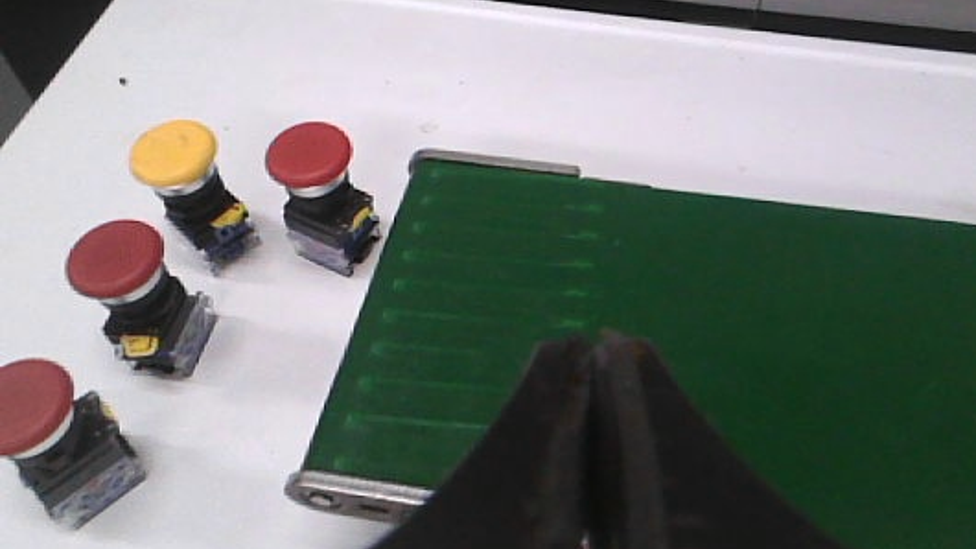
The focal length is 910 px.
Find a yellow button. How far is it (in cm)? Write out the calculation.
Location: (174, 155)
Edge pixels: (131, 153), (214, 153)
Span in pixels = 214 - 131 = 83 px
Physical span: about 3.6 cm
Distance = focal length * physical span / span in pixels = 910 * 3.6 / 83 = 39.5 cm
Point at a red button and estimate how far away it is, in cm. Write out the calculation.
Location: (34, 385)
Edge pixels: (36, 360), (36, 444)
Span in pixels = 444 - 360 = 84 px
Physical span: about 3.3 cm
Distance = focal length * physical span / span in pixels = 910 * 3.3 / 84 = 35.8 cm
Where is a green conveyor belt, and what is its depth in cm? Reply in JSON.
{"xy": [954, 391], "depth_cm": 34.6}
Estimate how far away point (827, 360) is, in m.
0.35
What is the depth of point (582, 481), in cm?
9.3
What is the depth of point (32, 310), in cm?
44.4
